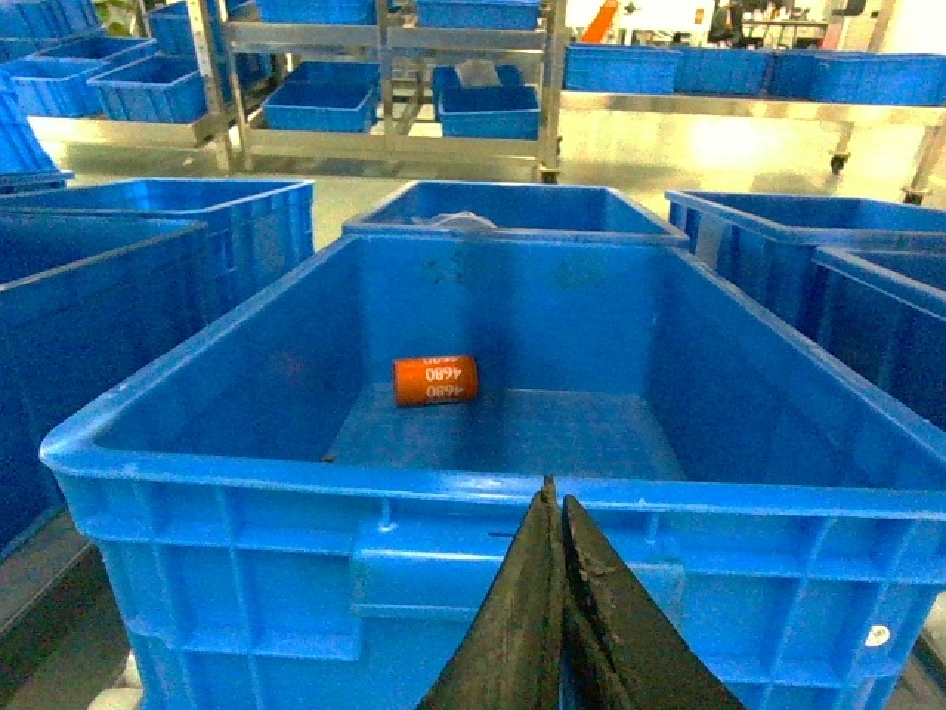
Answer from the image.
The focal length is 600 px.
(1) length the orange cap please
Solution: Approximately 8.1 centimetres
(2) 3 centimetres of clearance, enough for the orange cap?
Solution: No
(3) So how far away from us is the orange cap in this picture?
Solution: Approximately 56.6 centimetres
